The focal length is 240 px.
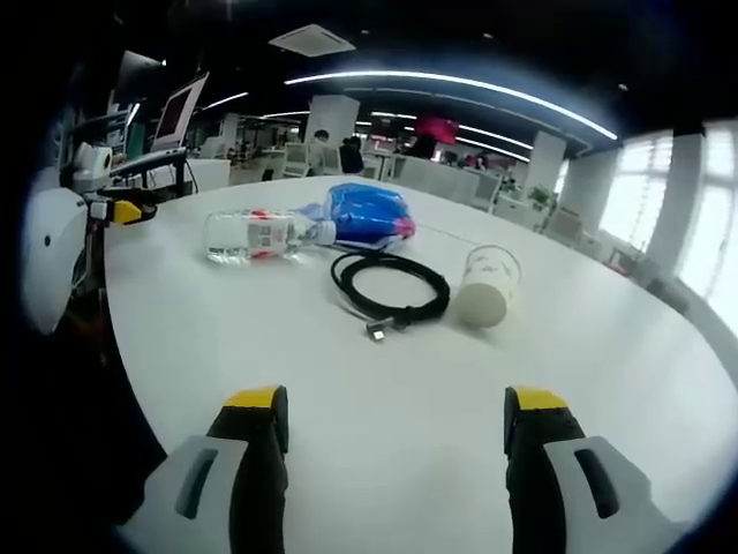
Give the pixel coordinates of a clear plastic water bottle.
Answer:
(260, 233)

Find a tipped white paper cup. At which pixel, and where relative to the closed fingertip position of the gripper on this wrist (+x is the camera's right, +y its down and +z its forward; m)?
[486, 289], offset (0.081, -0.048, 0.091)

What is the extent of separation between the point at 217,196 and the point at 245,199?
10.9cm

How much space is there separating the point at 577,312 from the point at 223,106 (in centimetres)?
607.7

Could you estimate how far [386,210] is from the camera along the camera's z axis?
1.221 ft

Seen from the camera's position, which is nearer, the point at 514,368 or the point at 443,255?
the point at 514,368

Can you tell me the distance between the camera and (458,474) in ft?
0.369

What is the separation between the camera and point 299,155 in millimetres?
2835

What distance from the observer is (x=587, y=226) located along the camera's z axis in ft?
9.609

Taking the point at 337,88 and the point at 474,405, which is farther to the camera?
the point at 337,88

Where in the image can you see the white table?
[600,382]

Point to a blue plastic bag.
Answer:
[363,214]

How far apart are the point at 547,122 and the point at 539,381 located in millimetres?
4926

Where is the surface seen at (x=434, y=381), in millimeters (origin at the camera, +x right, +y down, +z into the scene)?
(36, 81, 182)

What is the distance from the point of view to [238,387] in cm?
13.4

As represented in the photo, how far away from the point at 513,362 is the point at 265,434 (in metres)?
0.229

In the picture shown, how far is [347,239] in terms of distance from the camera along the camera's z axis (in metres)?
0.349

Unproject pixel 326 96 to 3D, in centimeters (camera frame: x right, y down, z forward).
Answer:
(-123.7, -365.0, 368.3)

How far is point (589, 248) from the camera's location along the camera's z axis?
2.340 m

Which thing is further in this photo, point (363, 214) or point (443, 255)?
point (443, 255)

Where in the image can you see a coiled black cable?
[390,289]

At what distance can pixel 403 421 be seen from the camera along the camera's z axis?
5.71 inches
